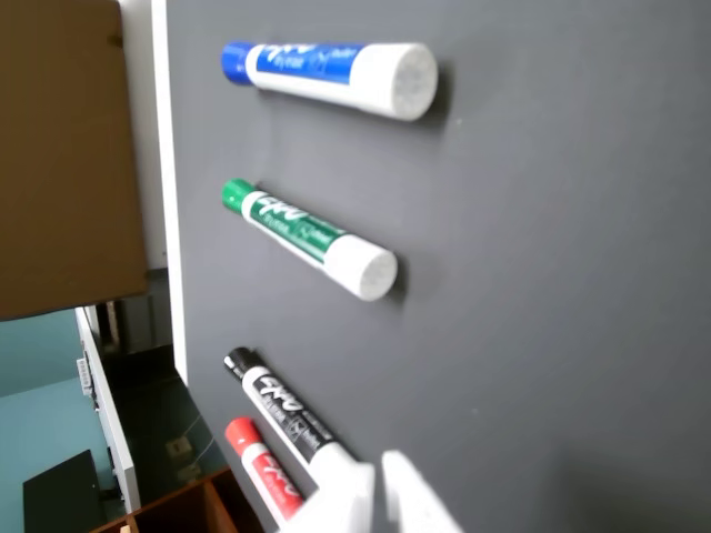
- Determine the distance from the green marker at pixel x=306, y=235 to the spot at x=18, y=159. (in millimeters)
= 550
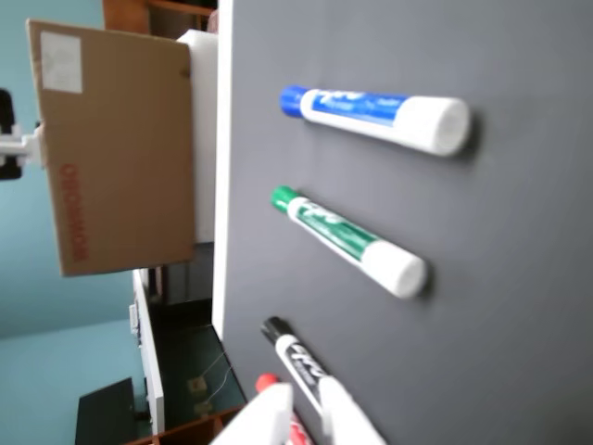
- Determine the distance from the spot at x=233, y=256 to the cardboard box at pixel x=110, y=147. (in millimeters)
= 358
